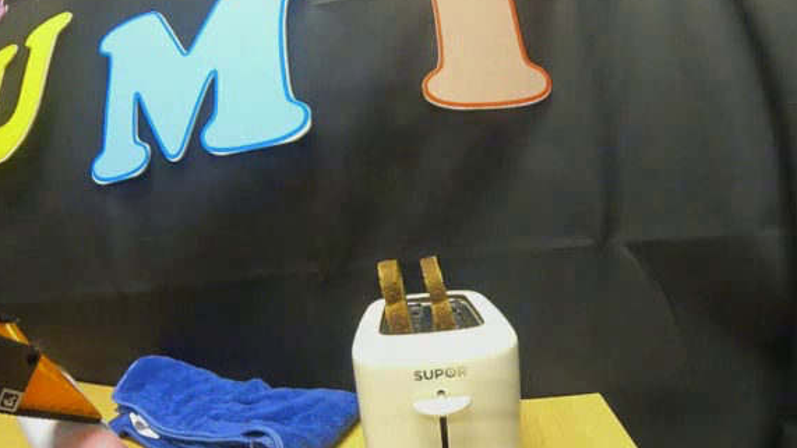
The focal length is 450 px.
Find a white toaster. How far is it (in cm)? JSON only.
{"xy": [436, 378], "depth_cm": 28.9}
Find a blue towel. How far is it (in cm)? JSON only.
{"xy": [257, 427], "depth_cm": 41.0}
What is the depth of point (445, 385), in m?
0.29
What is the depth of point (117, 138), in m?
0.52
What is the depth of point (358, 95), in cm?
48.2
